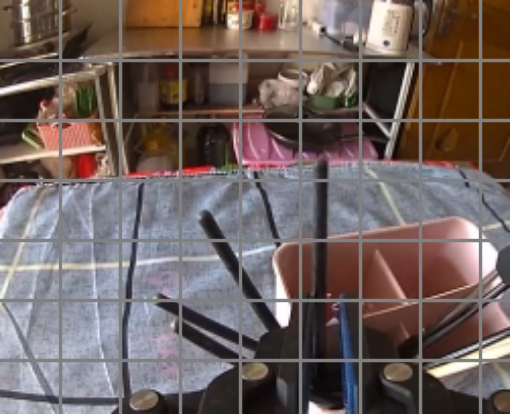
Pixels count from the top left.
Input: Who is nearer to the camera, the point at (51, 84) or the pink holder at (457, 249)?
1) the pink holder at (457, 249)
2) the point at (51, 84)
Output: 1
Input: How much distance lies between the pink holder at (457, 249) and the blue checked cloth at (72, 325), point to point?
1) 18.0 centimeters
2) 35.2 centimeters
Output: 2
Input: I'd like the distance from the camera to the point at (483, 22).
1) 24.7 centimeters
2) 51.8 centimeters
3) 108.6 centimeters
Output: 3
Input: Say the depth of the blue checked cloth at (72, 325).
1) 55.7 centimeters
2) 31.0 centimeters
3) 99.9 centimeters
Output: 2
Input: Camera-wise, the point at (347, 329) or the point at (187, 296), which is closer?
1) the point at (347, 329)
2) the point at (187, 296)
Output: 1
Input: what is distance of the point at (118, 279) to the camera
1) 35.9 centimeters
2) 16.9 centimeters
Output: 1
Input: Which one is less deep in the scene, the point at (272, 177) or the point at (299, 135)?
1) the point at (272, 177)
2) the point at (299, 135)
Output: 1
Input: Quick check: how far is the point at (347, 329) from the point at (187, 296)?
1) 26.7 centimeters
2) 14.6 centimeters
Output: 1
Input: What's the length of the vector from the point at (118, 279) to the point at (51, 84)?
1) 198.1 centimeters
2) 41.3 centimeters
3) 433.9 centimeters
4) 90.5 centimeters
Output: 4
